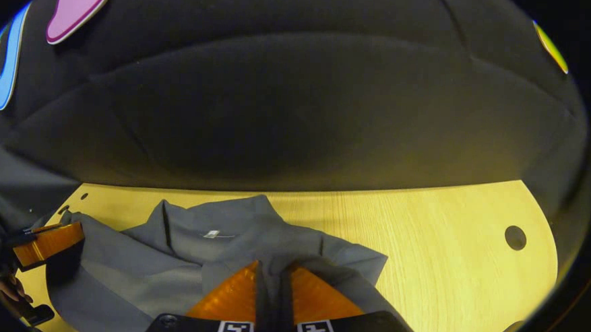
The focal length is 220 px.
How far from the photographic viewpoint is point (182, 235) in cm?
24.7

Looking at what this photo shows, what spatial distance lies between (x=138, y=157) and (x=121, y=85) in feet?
0.462

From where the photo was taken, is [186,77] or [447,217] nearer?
[186,77]

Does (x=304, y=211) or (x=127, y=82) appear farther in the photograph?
(x=304, y=211)

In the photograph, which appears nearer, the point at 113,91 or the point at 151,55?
the point at 151,55

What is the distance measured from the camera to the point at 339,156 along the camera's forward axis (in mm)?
233

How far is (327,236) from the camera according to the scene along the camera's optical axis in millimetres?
240

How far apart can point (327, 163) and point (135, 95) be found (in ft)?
0.729

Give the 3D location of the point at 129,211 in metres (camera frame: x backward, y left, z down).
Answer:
(-0.302, 0.302, 0.096)

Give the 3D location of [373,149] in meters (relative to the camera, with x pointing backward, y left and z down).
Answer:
(-0.220, -0.084, -0.020)

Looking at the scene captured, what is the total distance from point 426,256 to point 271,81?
10.44 inches

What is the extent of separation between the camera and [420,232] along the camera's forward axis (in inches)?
9.16

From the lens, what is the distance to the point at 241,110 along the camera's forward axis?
0.180 metres

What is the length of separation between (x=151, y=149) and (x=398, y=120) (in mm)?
284

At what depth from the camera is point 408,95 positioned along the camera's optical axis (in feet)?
0.523

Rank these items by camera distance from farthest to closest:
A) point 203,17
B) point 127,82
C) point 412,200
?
1. point 412,200
2. point 127,82
3. point 203,17

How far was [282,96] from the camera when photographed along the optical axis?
168mm

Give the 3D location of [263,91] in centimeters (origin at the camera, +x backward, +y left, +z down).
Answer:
(-16.3, 2.5, -6.9)

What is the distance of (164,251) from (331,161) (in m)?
0.248

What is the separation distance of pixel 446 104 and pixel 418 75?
0.164 feet

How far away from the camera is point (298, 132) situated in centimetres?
20.3

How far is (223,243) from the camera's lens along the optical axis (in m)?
0.236

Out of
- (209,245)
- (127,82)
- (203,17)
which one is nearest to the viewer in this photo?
(203,17)
